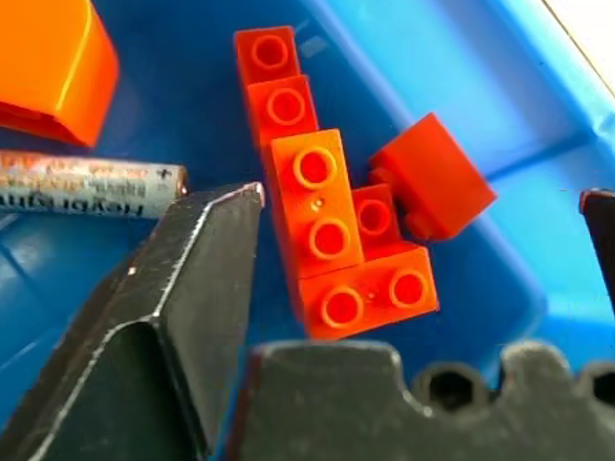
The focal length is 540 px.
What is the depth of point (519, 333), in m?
0.15
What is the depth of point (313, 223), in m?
0.12
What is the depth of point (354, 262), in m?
0.12
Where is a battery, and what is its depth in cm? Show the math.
Position in the image: (69, 185)
Endpoints: (69, 213), (73, 157)
Size in the image = sqrt((73 - 69)^2 + (213 - 157)^2) = 56 px
Physical size ≈ 1.5 cm
Depth = focal length * physical size / size in the image = 540 * 1.5 / 56 = 14.5 cm
